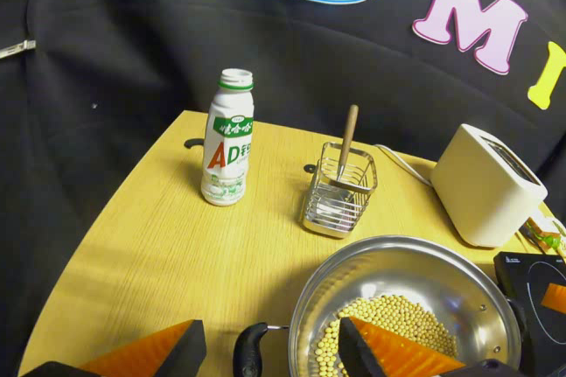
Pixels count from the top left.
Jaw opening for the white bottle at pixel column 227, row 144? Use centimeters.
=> It measures about 5.5 cm.
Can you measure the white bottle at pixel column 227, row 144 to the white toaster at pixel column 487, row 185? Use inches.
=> I'd say 16.6 in.
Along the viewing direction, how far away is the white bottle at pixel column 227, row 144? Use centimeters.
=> It's about 31.7 cm away.
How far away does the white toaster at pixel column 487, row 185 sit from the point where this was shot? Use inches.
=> The depth is 14.4 in.
